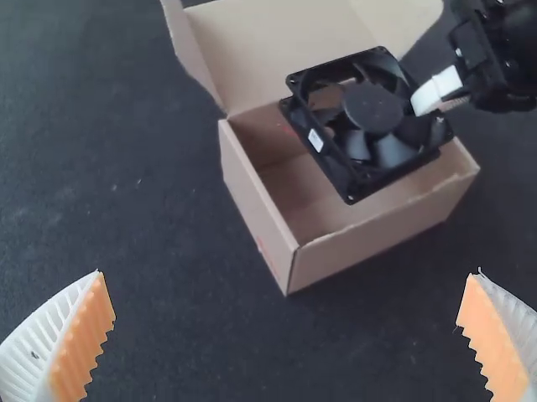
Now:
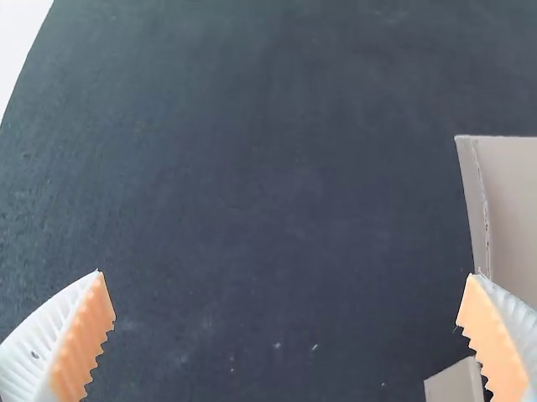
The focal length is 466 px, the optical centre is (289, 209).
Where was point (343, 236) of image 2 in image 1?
[149, 111]
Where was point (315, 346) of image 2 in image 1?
[139, 180]
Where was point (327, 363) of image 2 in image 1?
[152, 189]
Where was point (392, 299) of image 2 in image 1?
[190, 138]
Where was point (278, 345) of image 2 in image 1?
[115, 187]
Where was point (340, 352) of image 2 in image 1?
[159, 179]
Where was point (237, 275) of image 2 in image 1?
[83, 155]
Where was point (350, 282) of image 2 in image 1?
[158, 136]
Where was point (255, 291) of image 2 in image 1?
[96, 160]
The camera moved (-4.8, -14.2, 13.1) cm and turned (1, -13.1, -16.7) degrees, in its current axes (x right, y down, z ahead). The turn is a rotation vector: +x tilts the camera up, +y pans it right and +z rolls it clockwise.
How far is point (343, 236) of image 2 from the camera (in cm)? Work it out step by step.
In image 1: (149, 111)
Lens distortion: too large to triangulate
Depth ≈ 36.2 cm
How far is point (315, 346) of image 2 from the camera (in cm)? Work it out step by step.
In image 1: (139, 180)
Lens distortion: too large to triangulate
Depth ≈ 31.6 cm
